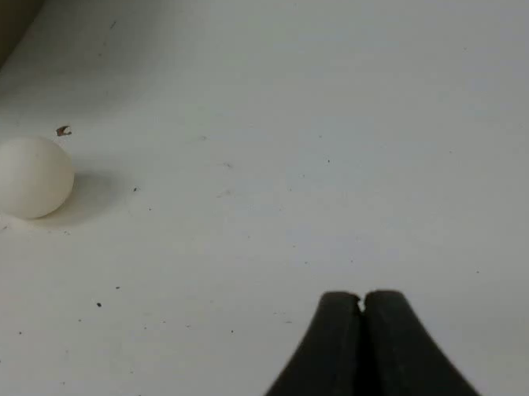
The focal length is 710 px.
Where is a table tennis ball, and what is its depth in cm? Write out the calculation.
Location: (27, 166)
Opposite edges: (28, 137), (28, 218)
Size in pixels = 218 − 137 = 81 px
Real size ≈ 3.9 cm
Distance = focal length × real size ÷ size in pixels = 710 × 3.9 ÷ 81 = 34.2 cm
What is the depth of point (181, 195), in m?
0.372
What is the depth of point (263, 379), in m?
0.285
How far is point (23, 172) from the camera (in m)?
0.336
